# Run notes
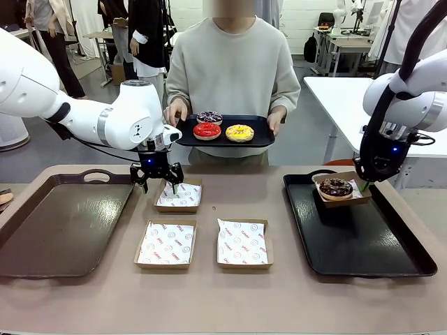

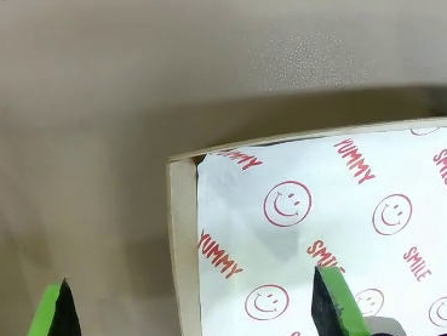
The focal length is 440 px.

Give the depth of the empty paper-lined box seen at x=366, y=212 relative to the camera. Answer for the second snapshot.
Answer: 16.9 cm
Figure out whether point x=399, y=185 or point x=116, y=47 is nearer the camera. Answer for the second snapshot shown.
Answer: point x=116, y=47
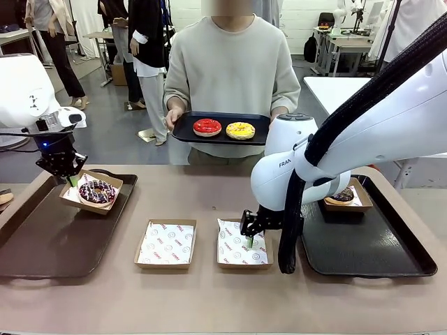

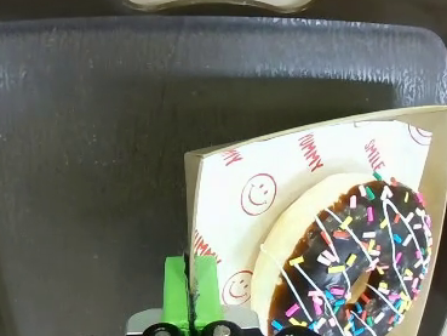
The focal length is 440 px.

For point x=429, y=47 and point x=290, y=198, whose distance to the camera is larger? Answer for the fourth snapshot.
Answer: point x=429, y=47
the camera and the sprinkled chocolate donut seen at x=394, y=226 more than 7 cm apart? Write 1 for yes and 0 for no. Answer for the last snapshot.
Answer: 1
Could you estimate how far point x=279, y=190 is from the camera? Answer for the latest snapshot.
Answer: 16.5 cm
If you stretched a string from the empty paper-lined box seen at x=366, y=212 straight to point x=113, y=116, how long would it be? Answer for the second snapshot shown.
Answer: 10.3 cm
